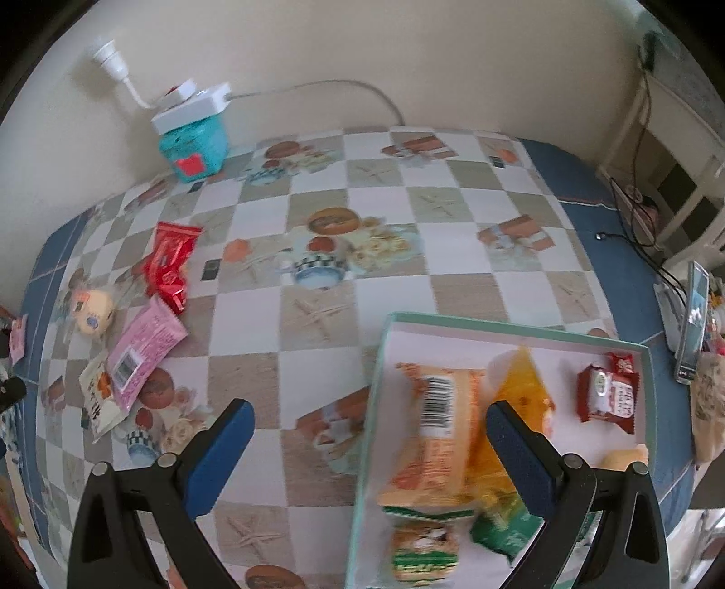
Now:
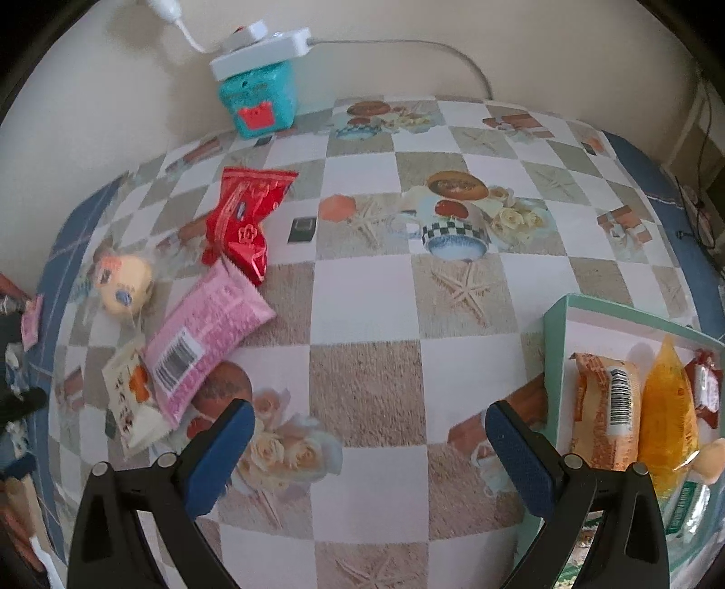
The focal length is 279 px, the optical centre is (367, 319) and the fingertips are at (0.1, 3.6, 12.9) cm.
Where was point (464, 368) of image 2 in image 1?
[309, 374]
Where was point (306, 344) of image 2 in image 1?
[206, 356]
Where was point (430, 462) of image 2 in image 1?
[282, 443]
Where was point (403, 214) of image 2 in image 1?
[282, 252]
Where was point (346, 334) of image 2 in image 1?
[231, 348]
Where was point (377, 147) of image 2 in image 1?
[277, 191]
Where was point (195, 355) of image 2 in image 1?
[137, 364]
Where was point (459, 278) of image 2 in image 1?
[315, 303]
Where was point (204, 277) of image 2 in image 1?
[143, 308]
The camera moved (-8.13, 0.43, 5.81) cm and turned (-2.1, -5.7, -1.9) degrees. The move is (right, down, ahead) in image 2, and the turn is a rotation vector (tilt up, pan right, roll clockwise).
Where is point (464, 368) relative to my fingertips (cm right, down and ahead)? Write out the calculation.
In image 1: (309, 374)
Lens distortion: small
With the camera's turn undone = (309, 374) rotated by (2.1, 5.7, 1.9) degrees = (336, 361)
Parallax in x = 336 - 464 = -128 px
Pixels from centre = 336 - 367 = -31 px
Depth = (focal length * move right - pixels from centre * move ahead) / parallax = (279 * (-8.13) - (-31) * 5.81) / (-128) = (-2268.27 - (-180.11)) / (-128) = -2088.16 / (-128) = 16.3 cm
Right of the camera: about 6.0 cm
Down from the camera: about 3.0 cm
Offset = (right, down, depth) - fingertips = (6.0, 3.0, 16.3) - (0.1, 3.6, 12.9) = (5.9, -0.6, 3.4) cm
If I closed now, would that point be between the fingertips? no
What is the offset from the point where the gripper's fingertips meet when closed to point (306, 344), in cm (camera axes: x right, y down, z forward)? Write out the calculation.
In image 1: (206, 356)
Lens distortion: too large to triangulate
Depth by eye: about 16.8 cm
Right of the camera: about -3.8 cm
Down from the camera: about 1.6 cm
Offset = (right, down, depth) - fingertips = (-3.8, 1.6, 16.8) - (0.1, 3.6, 12.9) = (-3.9, -2.0, 3.9) cm
If I closed now, would that point be between the fingertips? no
